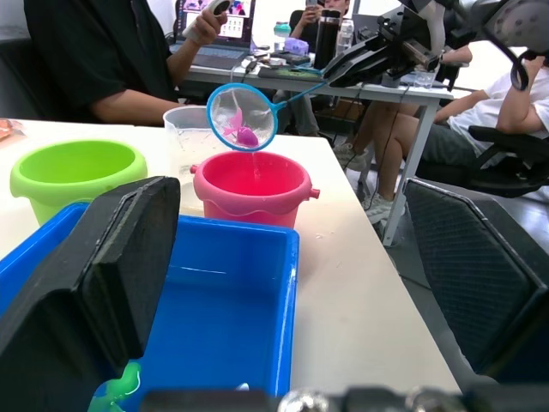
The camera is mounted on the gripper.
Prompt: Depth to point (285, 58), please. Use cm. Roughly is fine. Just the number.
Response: 133

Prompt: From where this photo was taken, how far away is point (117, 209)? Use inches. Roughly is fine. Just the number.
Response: 3

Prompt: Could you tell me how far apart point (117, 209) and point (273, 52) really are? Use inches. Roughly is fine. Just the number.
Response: 59

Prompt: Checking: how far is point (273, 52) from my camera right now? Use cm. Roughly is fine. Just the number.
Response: 142

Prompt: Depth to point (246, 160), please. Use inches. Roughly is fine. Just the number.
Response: 15

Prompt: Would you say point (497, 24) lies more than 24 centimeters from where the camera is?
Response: Yes.

